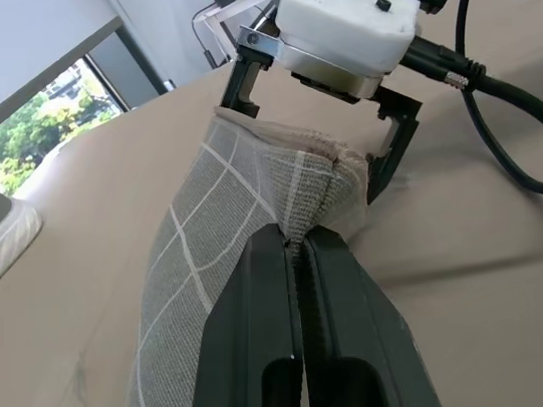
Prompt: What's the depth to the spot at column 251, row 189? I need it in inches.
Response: 5 in

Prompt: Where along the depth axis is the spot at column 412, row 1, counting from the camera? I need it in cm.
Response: 13 cm

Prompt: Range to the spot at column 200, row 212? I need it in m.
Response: 0.16 m

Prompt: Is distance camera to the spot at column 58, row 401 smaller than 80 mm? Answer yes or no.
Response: No

